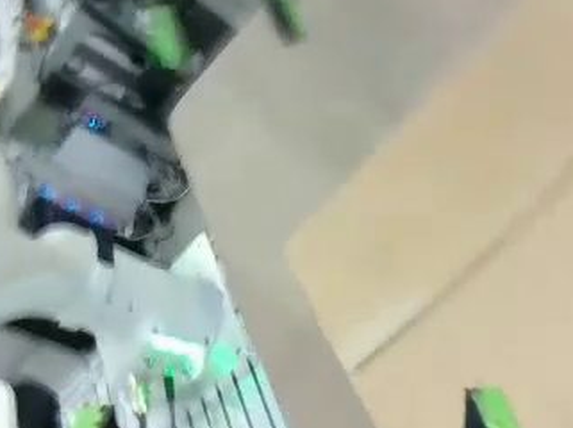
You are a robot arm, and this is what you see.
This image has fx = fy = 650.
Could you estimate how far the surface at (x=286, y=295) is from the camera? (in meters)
0.567

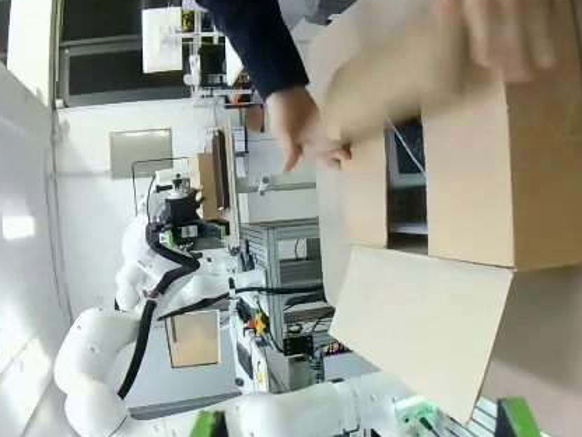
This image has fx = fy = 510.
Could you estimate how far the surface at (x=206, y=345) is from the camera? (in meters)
3.791

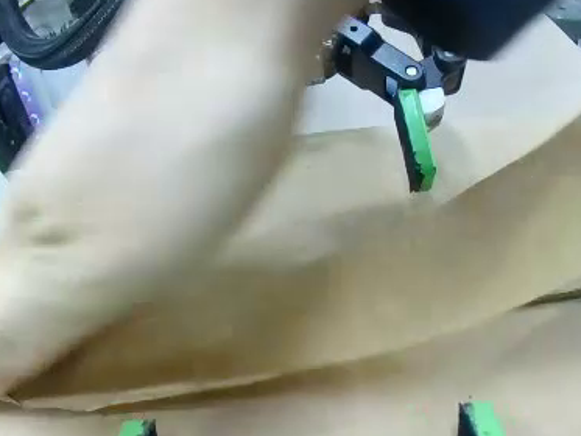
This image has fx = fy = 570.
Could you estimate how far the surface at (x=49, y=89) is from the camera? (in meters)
1.996

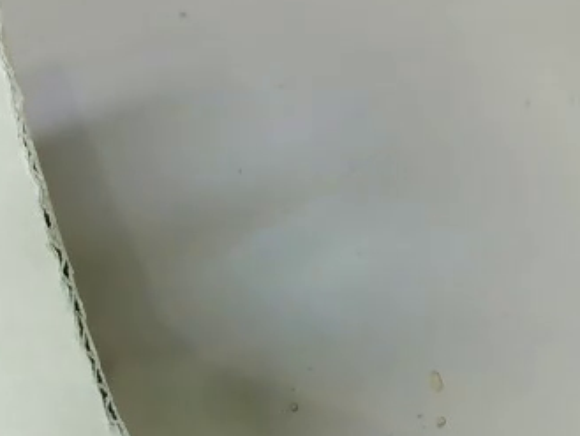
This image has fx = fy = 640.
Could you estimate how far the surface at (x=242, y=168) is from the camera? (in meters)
0.315

